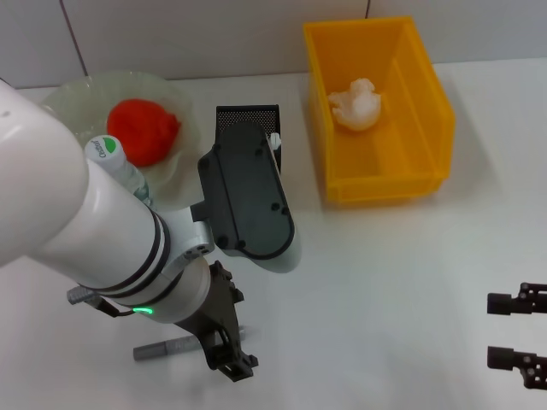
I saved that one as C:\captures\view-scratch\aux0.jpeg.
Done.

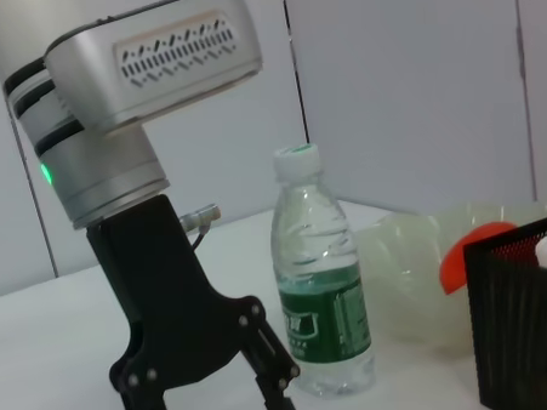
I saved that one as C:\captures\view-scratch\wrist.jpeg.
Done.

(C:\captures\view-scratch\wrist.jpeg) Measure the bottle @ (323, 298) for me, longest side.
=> Roughly 0.182 meters.
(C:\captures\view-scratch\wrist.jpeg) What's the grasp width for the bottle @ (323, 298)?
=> Roughly 0.059 meters.
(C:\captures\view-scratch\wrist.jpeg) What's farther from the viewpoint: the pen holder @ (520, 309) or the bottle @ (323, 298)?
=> The bottle.
